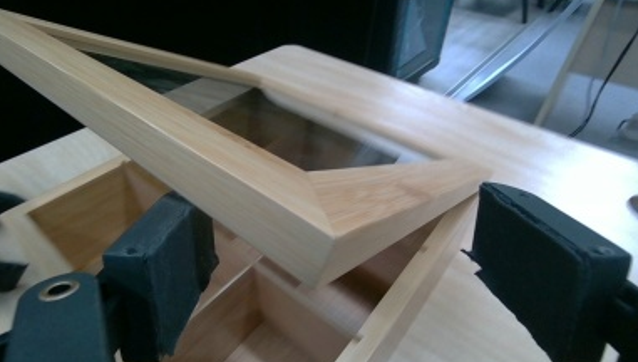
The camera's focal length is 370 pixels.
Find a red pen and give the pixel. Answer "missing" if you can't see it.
missing
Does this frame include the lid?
Yes
